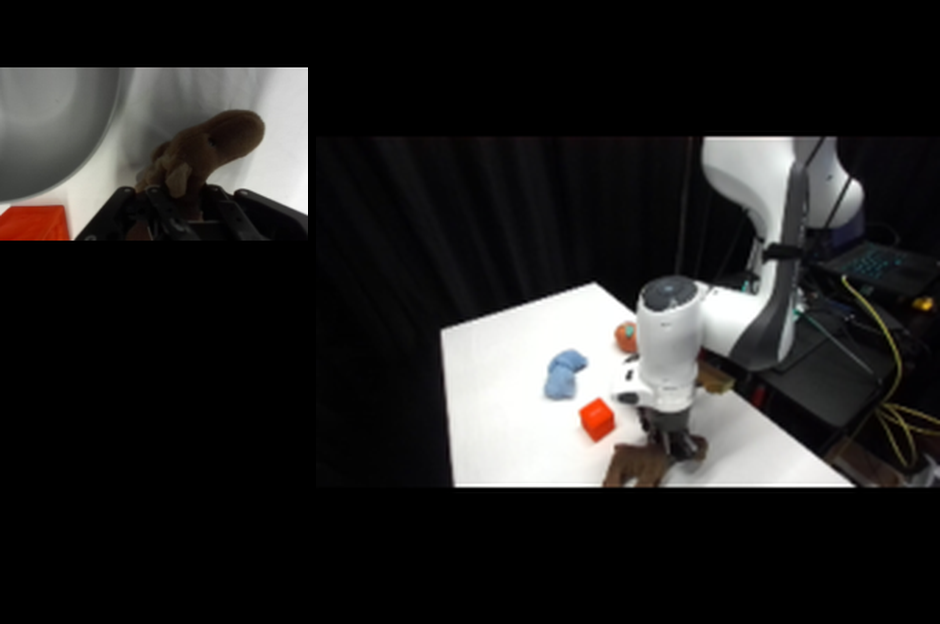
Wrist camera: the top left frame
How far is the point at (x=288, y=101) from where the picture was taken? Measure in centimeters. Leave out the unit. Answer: 15.8
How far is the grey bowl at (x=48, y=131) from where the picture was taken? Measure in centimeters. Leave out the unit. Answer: 14.4
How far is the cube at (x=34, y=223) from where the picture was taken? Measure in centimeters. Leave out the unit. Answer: 15.6
